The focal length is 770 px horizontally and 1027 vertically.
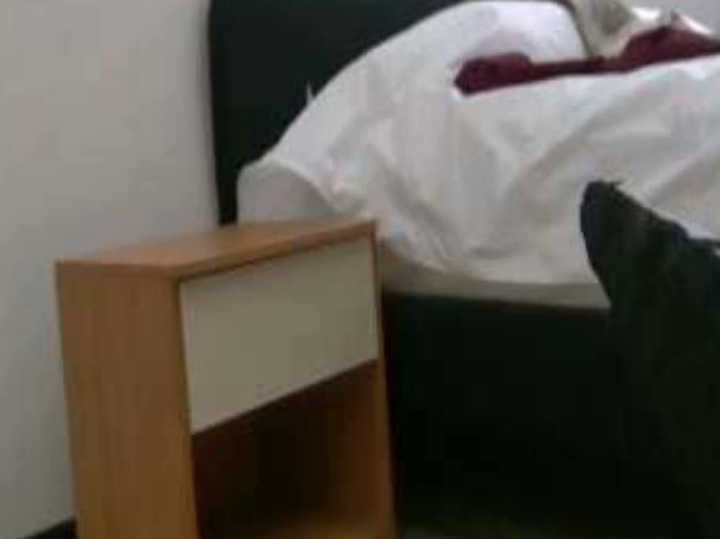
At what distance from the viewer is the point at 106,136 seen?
55.00 inches

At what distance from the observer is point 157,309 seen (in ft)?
3.026

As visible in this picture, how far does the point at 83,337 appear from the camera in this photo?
1.061 meters

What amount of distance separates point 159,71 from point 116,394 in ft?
2.061

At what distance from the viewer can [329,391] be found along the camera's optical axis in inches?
49.05

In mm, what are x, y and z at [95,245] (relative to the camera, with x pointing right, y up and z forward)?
(-496, 32, 1390)

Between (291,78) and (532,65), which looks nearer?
(532,65)

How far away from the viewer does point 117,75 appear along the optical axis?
1408mm

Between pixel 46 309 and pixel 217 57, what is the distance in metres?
0.529

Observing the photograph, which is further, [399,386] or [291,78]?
[291,78]

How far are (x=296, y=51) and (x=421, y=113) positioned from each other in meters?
0.516

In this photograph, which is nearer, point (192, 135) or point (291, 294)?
point (291, 294)

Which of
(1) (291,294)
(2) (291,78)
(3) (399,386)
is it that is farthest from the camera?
(2) (291,78)

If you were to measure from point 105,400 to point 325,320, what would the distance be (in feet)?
1.044

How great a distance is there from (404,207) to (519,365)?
0.238m

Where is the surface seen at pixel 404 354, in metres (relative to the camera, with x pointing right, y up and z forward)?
(0.062, -0.100, 1.253)

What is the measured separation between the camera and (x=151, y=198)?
58.11 inches

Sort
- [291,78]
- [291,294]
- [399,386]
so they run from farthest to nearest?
1. [291,78]
2. [399,386]
3. [291,294]

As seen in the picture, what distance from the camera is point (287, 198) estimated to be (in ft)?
4.221

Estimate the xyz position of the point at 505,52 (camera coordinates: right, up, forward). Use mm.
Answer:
(239, 279, 1369)

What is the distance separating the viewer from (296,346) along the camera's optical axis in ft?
3.457

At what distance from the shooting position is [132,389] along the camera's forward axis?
98.4cm

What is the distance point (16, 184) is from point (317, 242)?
0.577 m
